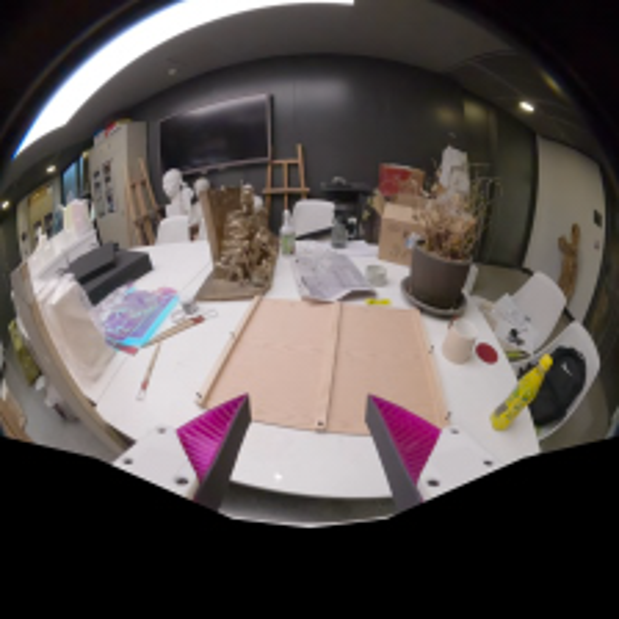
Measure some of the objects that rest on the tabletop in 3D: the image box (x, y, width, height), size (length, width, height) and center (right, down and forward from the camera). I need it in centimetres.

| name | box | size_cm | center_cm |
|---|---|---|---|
| beige folding board | [199, 298, 249, 136] | [55.8, 44.0, 1.9] | [5.8, 11.4, 62.5] |

